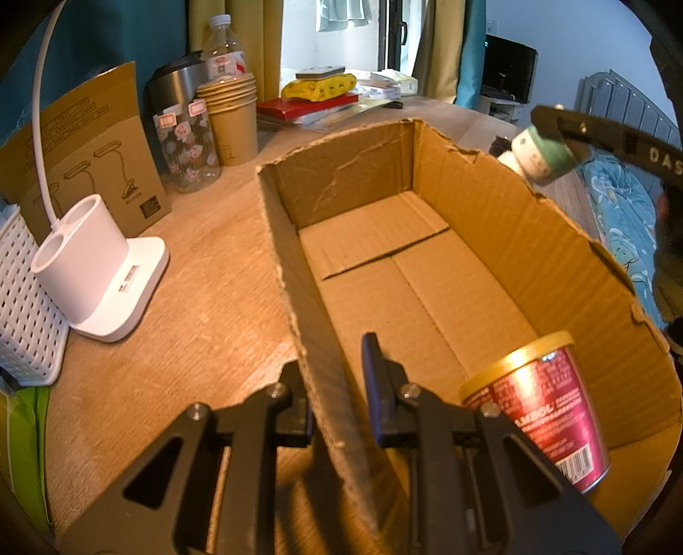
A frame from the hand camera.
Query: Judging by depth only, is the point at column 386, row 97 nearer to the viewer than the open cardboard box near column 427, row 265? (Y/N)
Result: N
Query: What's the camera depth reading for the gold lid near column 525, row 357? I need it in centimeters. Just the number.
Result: 7
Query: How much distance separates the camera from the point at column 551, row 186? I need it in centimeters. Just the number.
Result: 28
